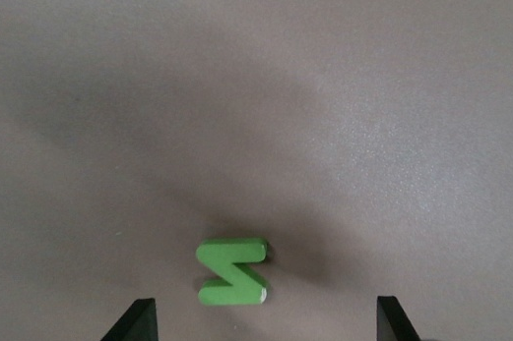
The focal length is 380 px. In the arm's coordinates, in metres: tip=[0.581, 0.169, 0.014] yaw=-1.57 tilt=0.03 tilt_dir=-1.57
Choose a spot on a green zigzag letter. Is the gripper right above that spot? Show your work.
Green zigzag letter: pixel (240, 285)
Spot straight below the gripper: (267, 292)
Gap right in the picture ≈ -0.012 m
Gap up in the picture ≈ 0.004 m
Picture right, in the arm's axes = (cos(yaw), sin(yaw)) = (cos(-1.57), sin(-1.57)) = (0.001, -1.000)
Picture up, in the arm's axes = (-sin(yaw), cos(yaw)) = (1.000, 0.001)
Move = gap right × picture right + gap up × picture up = -0.012 × (0.001, -1.000) + 0.004 × (1.000, 0.001) = (0.004, 0.012) m
New position = tip + move = (0.581, 0.169) + (0.004, 0.012) = (0.585, 0.181) m
Length of the move = √(0.004² + 0.012²) = 0.013 m
Lined up (within 0.02 m)? 0.013 < 0.02, so yes
